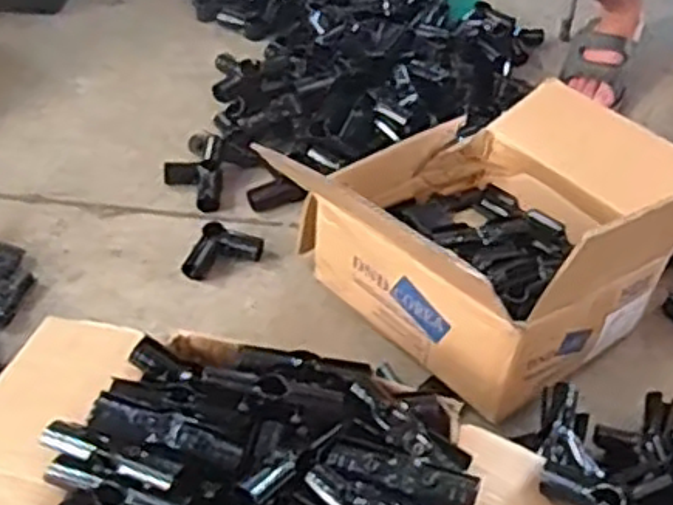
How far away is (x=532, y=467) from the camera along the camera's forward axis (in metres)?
0.812

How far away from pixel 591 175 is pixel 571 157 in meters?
0.038

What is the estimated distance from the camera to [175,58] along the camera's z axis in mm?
1435

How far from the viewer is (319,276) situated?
108.8 cm

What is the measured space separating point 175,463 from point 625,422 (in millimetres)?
532

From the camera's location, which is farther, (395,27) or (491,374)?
(395,27)

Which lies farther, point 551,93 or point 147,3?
point 147,3

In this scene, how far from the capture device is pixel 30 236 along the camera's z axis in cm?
115.5

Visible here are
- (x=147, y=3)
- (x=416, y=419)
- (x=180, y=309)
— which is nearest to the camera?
(x=416, y=419)

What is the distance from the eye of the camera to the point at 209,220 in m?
1.176

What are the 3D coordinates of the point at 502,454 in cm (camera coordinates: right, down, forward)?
(15.8, 19.2, 81.7)

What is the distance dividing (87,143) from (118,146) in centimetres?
4.5

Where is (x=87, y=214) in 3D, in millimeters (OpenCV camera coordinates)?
(-339, -52, 1197)

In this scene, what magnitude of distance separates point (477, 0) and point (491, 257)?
0.740 m

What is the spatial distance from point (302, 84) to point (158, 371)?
57.9 cm

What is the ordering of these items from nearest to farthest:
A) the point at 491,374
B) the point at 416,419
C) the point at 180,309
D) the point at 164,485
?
the point at 164,485 → the point at 416,419 → the point at 491,374 → the point at 180,309

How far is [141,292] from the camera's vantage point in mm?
1104

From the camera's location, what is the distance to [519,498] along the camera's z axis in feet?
2.579

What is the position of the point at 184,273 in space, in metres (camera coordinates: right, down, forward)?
(-0.193, 0.026, 1.115)

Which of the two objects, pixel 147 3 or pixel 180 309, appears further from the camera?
pixel 147 3

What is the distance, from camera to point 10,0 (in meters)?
1.537

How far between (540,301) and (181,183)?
0.602 meters

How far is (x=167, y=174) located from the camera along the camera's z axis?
123.9 centimetres
